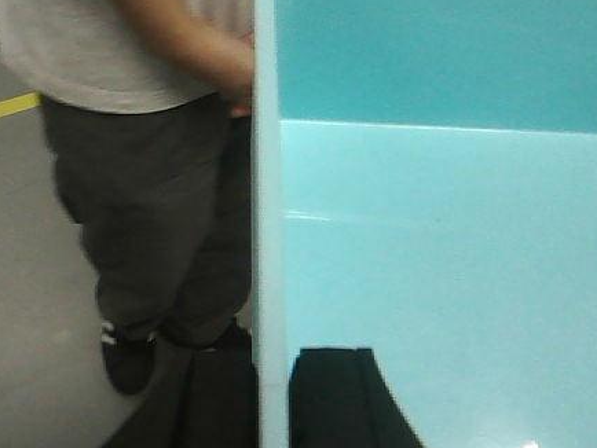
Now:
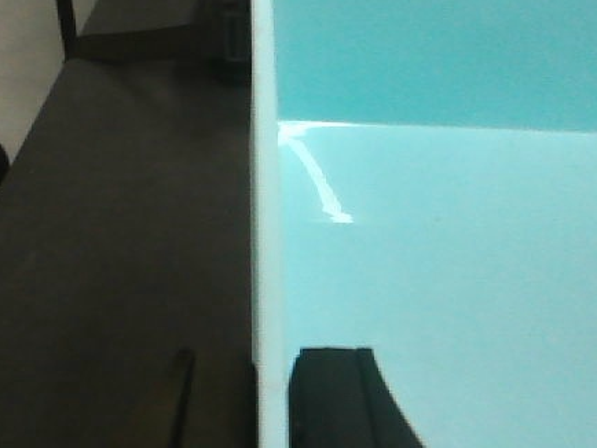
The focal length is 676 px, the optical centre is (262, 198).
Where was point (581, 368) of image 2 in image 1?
[586, 322]
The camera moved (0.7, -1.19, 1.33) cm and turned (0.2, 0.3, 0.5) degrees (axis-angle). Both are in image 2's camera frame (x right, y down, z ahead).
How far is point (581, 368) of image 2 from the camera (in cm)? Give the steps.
In image 1: (586, 322)
Lens distortion: small
Corrected for the turn = (586, 322) rotated by (-0.2, -0.3, -0.5) degrees = (583, 321)
Shift in y = 321 - 368 = -47 px
Pixels from centre = 321 - 198 = 123 px
Depth = (focal length * move down - pixels from centre * move ahead) / shift = (676 * (-1.19) - 123 * 1.33) / (-47) = (-804.44 - 163.59) / (-47) = -968.03 / (-47) = 20.6 cm
